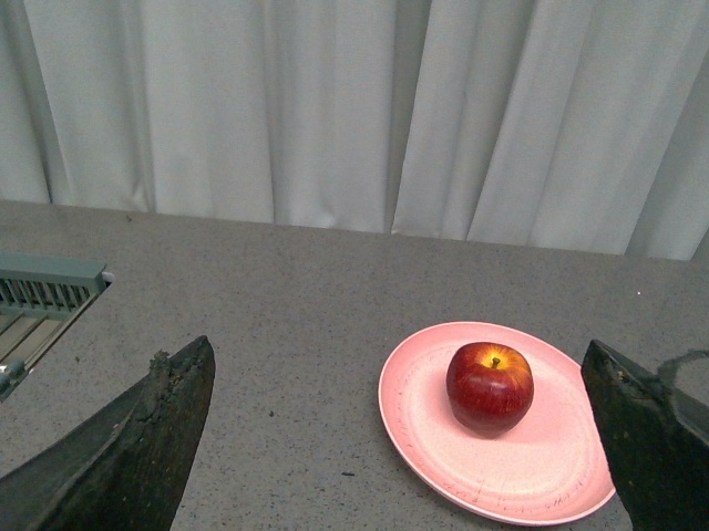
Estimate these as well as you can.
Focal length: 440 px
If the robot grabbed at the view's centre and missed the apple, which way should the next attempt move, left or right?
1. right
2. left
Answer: 1
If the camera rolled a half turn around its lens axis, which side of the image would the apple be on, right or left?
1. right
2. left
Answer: 2
